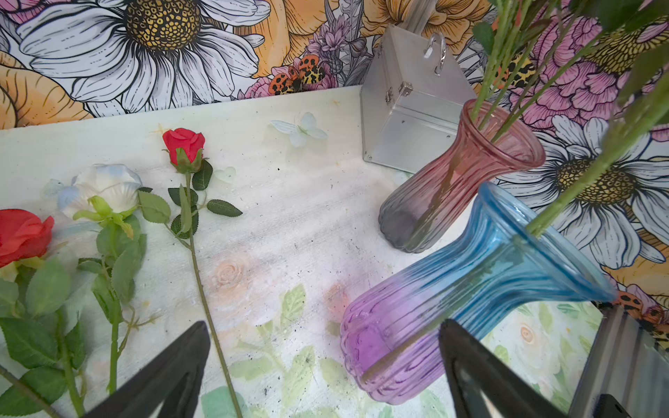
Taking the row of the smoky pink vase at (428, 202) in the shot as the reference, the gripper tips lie below it.
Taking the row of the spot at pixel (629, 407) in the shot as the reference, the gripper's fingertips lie above it.
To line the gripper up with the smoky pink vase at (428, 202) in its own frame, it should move 0.146 m right and 0.064 m down.
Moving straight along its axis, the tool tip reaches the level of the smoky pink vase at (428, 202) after 0.239 m.
